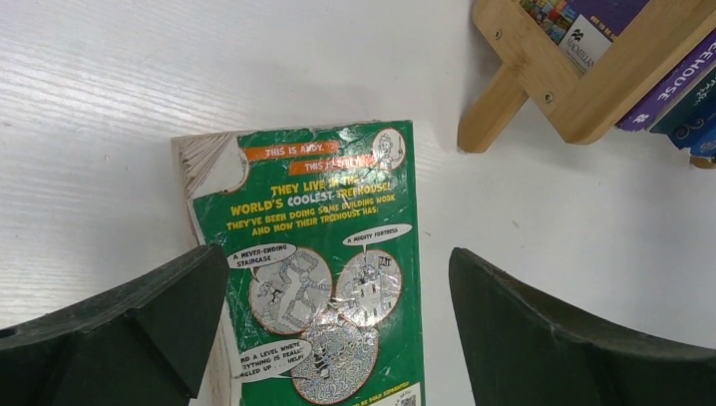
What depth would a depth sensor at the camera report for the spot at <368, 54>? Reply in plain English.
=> Maybe 30.4 centimeters.
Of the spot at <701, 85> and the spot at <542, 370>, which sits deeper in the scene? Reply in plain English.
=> The spot at <701, 85> is deeper.
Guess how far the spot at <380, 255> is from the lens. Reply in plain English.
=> Maybe 24.1 centimeters.
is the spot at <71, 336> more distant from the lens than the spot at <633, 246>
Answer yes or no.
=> no
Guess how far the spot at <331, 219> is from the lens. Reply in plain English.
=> 22.2 centimeters or so.
